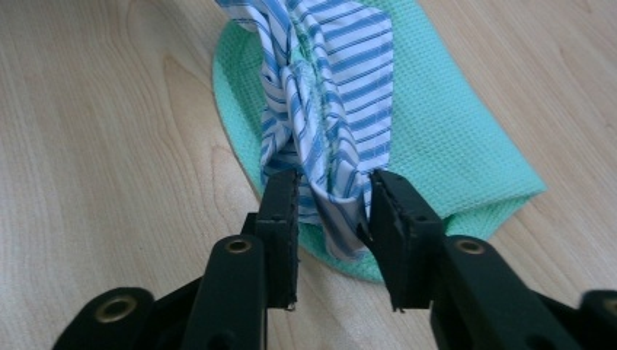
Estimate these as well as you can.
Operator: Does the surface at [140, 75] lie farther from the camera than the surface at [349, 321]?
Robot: Yes
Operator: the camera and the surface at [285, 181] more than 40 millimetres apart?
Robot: Yes
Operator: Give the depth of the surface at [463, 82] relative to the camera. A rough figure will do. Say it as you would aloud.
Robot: One hundred sixty millimetres
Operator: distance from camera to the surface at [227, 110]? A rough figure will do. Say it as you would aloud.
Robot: One hundred fifty-five millimetres
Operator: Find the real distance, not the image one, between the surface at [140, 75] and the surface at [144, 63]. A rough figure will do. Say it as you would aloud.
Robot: Seven millimetres
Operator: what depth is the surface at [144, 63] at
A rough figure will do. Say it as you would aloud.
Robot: One hundred fifty-nine millimetres
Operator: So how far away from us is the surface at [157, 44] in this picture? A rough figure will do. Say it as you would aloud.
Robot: One hundred sixty-four millimetres
